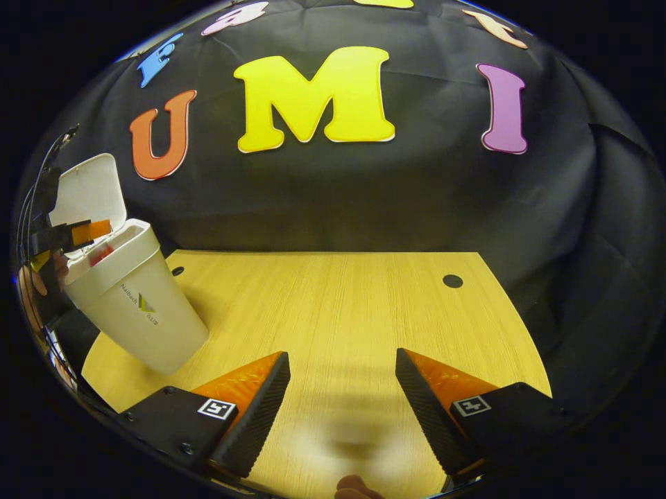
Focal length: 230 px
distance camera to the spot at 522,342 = 0.30 metres
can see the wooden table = yes
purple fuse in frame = no
